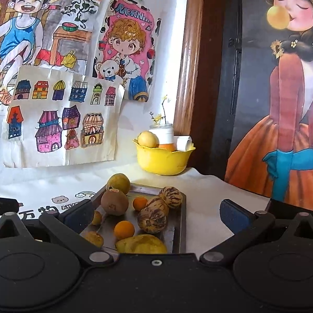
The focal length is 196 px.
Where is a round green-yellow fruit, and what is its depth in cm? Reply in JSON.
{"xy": [118, 183], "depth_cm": 43.7}
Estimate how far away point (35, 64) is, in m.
0.38
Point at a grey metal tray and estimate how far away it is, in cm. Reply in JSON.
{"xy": [179, 224], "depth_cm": 35.5}
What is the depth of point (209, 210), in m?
0.44
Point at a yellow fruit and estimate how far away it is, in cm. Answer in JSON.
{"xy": [147, 139], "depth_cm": 58.2}
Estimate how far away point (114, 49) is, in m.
0.55
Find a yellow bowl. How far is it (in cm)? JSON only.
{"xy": [161, 160], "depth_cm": 59.3}
